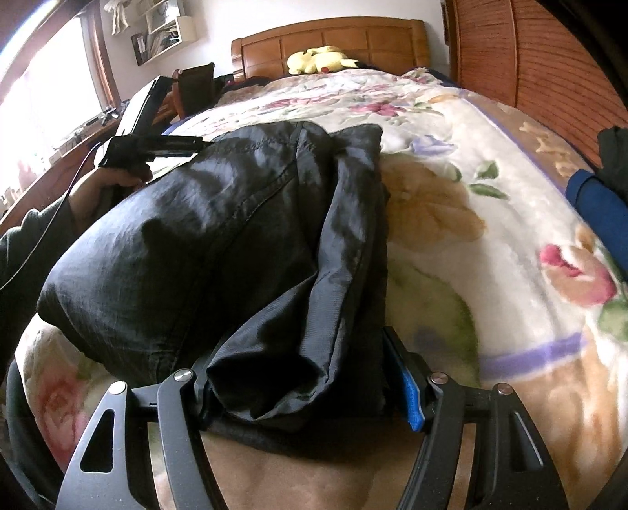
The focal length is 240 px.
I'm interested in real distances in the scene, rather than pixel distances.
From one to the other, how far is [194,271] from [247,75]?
5.851 ft

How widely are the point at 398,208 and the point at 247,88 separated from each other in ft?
5.410

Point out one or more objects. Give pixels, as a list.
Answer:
- dark sleeve [28,251]

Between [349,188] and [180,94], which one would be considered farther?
[180,94]

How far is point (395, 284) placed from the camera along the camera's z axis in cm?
14.1

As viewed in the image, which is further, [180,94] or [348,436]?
[180,94]

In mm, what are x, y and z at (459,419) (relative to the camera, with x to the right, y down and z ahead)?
(42, 43, 47)

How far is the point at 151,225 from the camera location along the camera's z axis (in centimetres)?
10.3

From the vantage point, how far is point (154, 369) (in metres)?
0.093

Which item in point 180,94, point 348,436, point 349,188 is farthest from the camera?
point 180,94

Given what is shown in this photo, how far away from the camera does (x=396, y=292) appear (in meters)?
0.137

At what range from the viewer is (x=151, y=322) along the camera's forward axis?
97 millimetres

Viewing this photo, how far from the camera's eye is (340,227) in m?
0.116

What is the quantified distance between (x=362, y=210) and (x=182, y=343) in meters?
0.113

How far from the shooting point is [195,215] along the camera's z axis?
0.121 m

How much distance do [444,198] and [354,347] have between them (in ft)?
0.570

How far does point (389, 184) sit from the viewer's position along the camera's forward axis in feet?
0.696

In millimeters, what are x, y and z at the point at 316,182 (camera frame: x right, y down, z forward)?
(3, -52, 146)
